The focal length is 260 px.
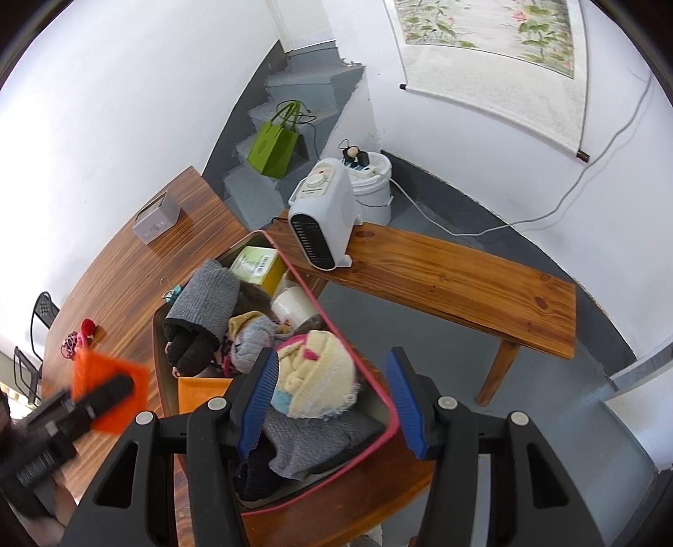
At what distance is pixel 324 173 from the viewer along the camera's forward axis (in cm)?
58.7

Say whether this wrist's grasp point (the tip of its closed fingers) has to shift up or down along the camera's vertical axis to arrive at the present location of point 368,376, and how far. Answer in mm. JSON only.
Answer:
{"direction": "down", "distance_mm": 22}

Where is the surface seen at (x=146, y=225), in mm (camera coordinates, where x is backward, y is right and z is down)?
(-462, -417, -138)

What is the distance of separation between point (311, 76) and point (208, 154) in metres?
1.03

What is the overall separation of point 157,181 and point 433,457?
7.099 ft

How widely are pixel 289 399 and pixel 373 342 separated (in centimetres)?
92.3

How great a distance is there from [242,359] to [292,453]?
0.08 m

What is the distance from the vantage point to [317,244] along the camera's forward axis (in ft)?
1.96

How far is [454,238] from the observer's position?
1.16 m

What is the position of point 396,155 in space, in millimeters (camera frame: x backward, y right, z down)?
(-1259, 358, -719)

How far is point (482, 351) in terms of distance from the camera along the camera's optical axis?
0.87 meters

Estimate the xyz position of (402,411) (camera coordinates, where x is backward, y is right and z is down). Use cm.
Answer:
(-8.6, 2.7, 4.6)

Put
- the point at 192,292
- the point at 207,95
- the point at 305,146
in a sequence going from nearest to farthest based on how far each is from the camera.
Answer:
the point at 192,292, the point at 305,146, the point at 207,95

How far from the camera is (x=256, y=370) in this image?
0.10 metres

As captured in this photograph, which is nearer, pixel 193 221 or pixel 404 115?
pixel 193 221

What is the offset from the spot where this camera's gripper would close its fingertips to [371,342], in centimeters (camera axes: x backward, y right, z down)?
(-91.5, 16.4, 19.4)

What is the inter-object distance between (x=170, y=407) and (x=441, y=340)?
38.19 inches

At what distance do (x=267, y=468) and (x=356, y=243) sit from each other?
2.108 ft

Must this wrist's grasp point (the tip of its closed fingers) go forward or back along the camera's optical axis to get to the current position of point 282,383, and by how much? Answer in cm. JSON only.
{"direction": "forward", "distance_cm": 2.8}

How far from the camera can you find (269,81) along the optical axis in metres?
1.45

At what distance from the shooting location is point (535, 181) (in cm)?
60.9

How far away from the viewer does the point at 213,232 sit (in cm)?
41.4

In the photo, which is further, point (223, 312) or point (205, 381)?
point (223, 312)

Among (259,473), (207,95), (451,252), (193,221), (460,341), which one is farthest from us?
(207,95)

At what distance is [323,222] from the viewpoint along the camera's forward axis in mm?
539

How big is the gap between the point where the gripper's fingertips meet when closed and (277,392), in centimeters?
5.7

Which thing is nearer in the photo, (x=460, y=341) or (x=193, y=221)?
(x=193, y=221)
